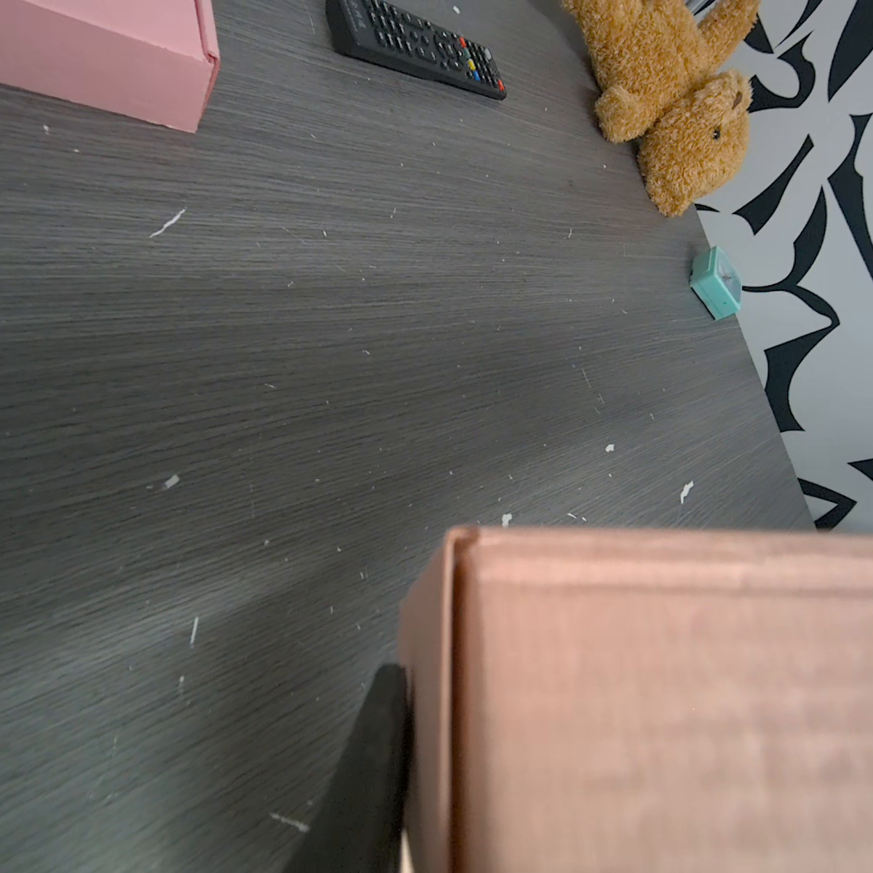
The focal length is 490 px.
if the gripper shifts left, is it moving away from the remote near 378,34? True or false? false
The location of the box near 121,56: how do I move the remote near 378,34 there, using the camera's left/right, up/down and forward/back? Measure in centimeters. 9.9 centimetres to the left, 9.4 centimetres down, 11.7 centimetres back
